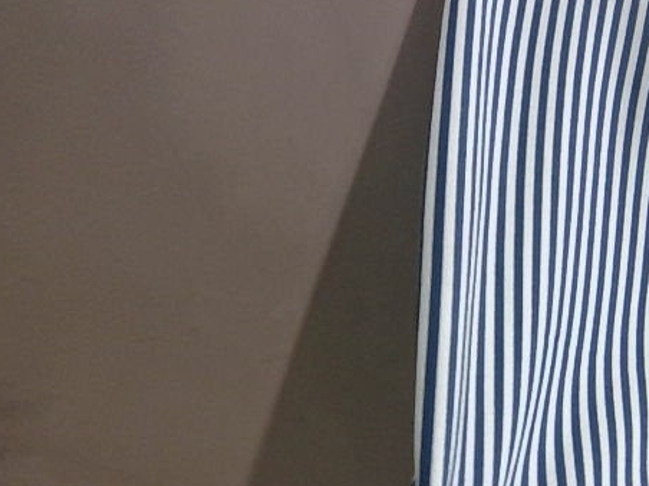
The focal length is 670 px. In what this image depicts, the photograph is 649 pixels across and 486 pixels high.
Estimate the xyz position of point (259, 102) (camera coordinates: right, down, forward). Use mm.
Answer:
(-24, -53, 255)

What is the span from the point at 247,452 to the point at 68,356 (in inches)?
2.96

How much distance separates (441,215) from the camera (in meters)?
0.224

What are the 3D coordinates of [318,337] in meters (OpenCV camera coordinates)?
(-0.002, 0.036, 0.250)

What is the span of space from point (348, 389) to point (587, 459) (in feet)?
0.316

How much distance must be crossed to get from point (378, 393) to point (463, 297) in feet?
0.175

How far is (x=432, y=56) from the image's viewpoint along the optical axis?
253mm

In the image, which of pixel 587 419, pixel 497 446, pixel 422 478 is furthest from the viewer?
pixel 587 419

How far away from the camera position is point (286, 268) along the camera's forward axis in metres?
0.252

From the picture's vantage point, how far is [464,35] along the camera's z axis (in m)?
0.250

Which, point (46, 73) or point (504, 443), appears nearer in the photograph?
point (504, 443)

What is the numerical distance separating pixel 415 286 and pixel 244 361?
0.229 ft

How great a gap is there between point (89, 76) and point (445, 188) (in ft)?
0.455

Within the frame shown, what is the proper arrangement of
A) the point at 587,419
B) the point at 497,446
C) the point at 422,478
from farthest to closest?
the point at 587,419
the point at 497,446
the point at 422,478

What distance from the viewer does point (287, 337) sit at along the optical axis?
9.85 inches

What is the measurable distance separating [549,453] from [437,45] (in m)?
0.160

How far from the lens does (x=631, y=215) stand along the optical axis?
0.261m

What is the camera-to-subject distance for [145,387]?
0.252 m

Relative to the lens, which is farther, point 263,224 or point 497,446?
point 263,224

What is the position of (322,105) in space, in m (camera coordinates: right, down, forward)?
(-0.001, -0.052, 0.254)

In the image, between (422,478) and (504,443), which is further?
(504,443)

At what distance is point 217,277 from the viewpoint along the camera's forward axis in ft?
0.829

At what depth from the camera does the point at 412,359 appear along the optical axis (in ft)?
0.815
